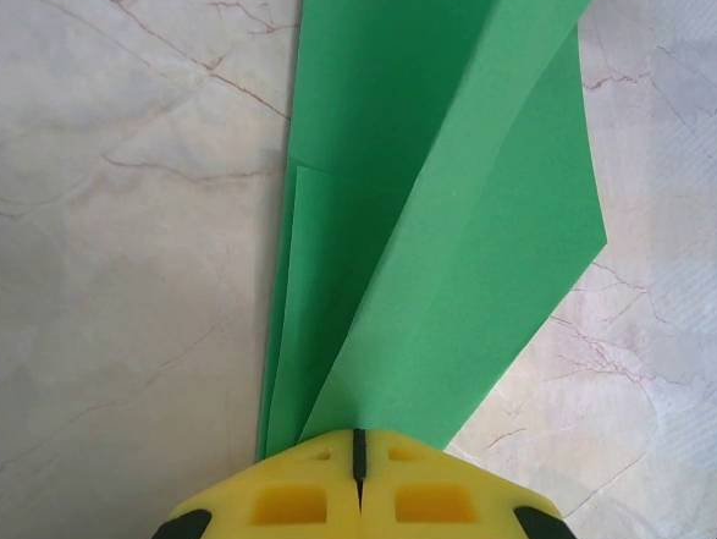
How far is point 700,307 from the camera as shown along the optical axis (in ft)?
0.804

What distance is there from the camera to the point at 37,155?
6.1 cm

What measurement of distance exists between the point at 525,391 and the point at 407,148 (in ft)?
0.269

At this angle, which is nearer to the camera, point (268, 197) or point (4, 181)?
point (4, 181)

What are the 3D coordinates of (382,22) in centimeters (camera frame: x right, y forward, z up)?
(0.5, 9.5, 4.9)

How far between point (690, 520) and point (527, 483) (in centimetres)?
17.9

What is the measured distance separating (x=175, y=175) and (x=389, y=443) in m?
0.056

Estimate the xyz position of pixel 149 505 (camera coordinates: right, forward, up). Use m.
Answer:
(-0.031, 0.071, -0.036)

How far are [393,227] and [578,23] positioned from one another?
0.350 ft

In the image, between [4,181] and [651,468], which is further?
[651,468]

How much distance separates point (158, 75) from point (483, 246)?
0.263ft

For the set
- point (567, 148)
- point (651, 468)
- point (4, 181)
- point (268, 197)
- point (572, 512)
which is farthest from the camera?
point (651, 468)

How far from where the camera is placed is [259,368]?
82 millimetres

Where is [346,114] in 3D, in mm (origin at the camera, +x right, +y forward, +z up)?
(-2, 90, 29)

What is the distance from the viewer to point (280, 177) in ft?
0.275

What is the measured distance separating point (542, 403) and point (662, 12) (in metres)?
0.169

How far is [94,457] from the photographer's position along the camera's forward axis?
0.216 ft

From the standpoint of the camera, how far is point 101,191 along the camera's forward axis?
6.6 centimetres

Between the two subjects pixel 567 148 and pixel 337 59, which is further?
pixel 567 148

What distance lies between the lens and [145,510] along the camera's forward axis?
0.071 metres

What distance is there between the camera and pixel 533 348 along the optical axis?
14.0cm

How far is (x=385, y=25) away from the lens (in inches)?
3.75

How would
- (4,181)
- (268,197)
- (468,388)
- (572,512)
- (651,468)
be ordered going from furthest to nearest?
(651,468)
(572,512)
(468,388)
(268,197)
(4,181)
